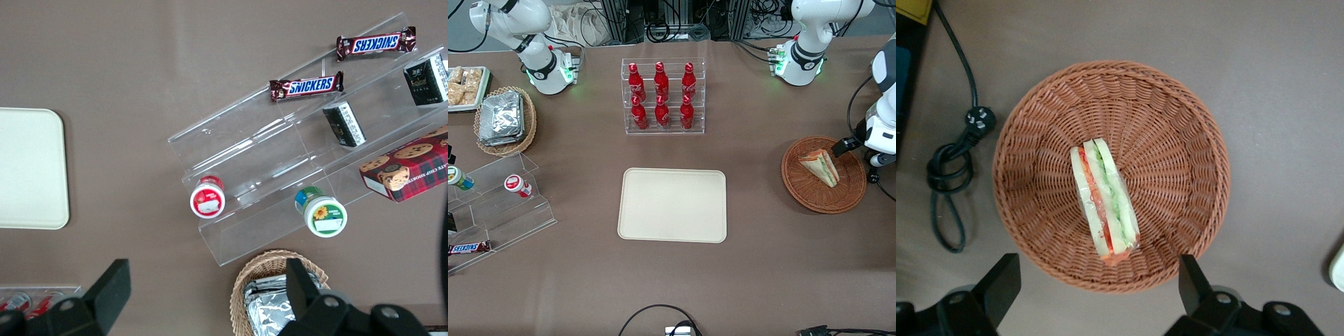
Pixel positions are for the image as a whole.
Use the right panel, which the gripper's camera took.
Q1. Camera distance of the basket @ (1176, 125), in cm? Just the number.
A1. 35.5

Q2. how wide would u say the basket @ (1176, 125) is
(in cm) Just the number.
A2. 29.0

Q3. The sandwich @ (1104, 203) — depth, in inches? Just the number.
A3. 11.8

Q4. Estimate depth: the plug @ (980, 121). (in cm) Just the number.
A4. 35.4

